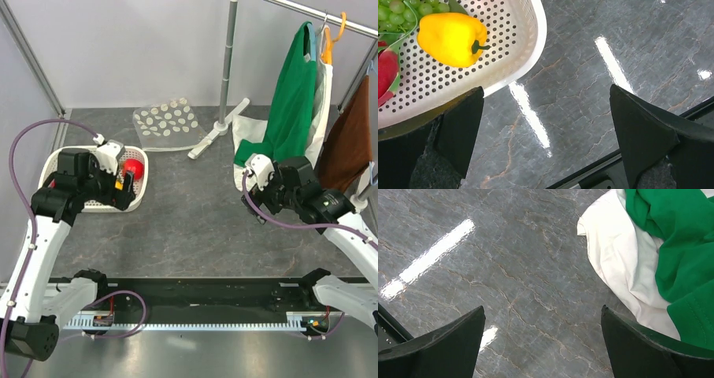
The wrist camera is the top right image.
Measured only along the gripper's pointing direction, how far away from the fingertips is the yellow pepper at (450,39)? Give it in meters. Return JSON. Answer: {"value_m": 0.122}
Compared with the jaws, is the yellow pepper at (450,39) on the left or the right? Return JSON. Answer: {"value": "left"}
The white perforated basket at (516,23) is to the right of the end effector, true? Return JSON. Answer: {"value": false}
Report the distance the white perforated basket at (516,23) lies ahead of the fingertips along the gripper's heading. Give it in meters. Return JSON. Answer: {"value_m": 0.191}
